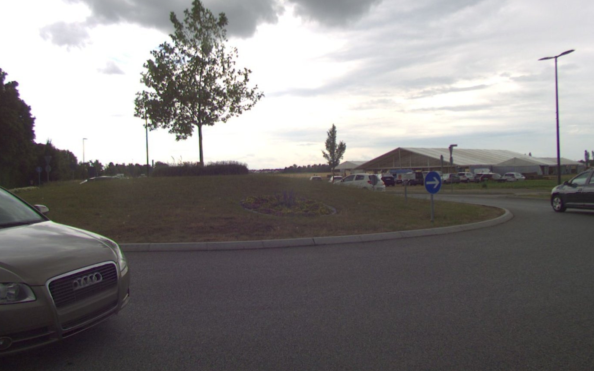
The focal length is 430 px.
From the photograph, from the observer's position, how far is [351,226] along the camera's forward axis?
9951mm

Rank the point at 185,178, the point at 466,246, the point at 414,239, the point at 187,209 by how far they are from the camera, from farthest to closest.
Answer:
the point at 185,178
the point at 187,209
the point at 414,239
the point at 466,246

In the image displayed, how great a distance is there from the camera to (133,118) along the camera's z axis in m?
18.1

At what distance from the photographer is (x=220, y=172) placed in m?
17.4

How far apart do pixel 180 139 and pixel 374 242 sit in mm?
11010

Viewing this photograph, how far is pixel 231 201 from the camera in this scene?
11891 millimetres

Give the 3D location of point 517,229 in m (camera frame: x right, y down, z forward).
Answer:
(5.05, 0.98, 10.64)

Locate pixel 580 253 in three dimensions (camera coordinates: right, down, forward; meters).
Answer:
(4.67, 1.08, 7.75)

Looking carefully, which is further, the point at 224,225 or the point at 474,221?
the point at 474,221

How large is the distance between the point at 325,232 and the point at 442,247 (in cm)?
242

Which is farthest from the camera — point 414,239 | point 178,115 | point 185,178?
point 178,115

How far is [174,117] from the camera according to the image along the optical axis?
18.6m

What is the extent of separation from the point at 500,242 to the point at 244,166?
1200cm

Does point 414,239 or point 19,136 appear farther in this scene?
point 19,136

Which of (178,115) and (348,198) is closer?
(348,198)

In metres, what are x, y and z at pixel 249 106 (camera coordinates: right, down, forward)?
(-2.13, -3.44, 18.94)

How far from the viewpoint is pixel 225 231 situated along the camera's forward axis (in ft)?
30.3

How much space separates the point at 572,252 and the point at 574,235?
2329mm

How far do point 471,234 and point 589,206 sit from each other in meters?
7.26

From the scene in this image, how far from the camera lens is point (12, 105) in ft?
145

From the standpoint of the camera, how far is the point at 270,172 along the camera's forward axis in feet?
61.2

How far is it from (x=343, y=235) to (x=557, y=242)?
4016 millimetres

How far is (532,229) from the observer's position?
420 inches
